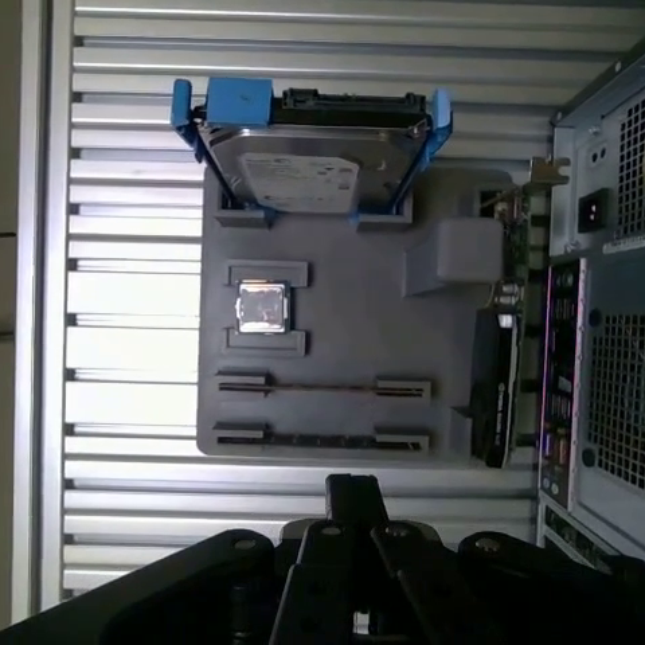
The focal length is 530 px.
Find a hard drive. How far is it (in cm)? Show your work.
Location: (301, 151)
Edges: (187, 141), (432, 156)
Apparent size = sqrt((432 - 187)^2 + (156 - 141)^2) = 245 px
Actual size: about 11.3 cm
Distance = focal length * actual size / apparent size = 530 * 11.3 / 245 = 24.4 cm
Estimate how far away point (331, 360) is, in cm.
37.0
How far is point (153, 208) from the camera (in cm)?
37.6
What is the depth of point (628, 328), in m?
0.278
